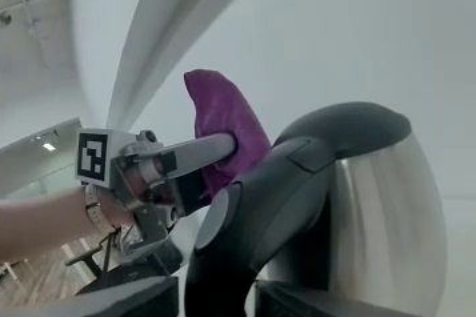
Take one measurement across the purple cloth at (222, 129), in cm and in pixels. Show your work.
Physical span: about 6.9 cm
Endpoints: (195, 135), (259, 122)
Span in the image = sqrt((259 - 195)^2 + (135 - 122)^2) = 65 px
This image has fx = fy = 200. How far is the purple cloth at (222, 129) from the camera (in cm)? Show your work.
Depth = focal length * physical span / span in the image = 200 * 6.9 / 65 = 21.2 cm
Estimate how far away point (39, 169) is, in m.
4.744
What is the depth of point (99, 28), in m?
0.855
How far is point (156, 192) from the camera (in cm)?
21.6
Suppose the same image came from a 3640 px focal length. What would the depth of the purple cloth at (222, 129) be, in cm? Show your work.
Depth = focal length * physical span / span in the image = 3640 * 6.9 / 65 = 386.4 cm
